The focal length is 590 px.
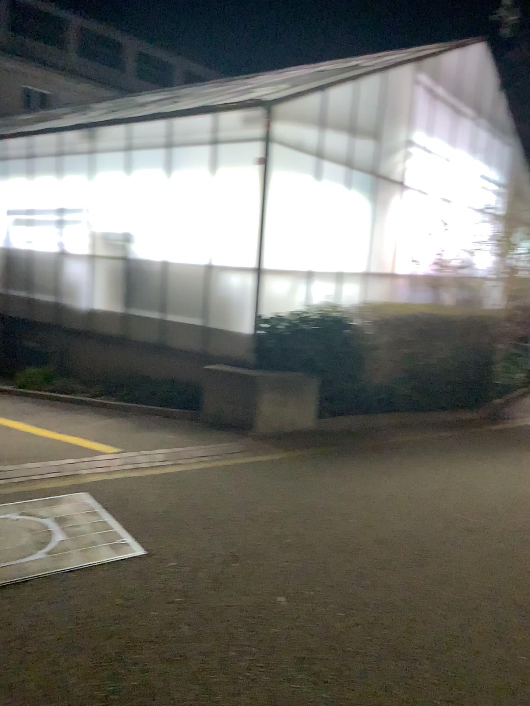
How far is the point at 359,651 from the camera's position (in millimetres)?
2766

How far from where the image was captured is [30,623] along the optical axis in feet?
9.06

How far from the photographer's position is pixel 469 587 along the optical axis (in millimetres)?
3453

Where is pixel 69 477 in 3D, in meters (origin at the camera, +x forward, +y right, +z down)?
(4.45, -1.48, 1.00)

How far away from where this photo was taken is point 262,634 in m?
2.83

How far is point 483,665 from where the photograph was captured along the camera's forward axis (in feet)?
8.99

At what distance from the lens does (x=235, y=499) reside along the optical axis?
453cm

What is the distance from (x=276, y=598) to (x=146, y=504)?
1.42 metres

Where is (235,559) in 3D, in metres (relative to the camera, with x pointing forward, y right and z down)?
(3.57, -0.18, 1.31)

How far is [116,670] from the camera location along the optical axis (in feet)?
8.16

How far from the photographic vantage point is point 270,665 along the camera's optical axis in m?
2.61

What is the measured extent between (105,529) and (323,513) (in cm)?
161

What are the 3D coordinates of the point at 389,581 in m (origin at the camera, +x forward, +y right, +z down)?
(3.44, 0.74, 1.39)

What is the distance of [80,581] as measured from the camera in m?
3.15
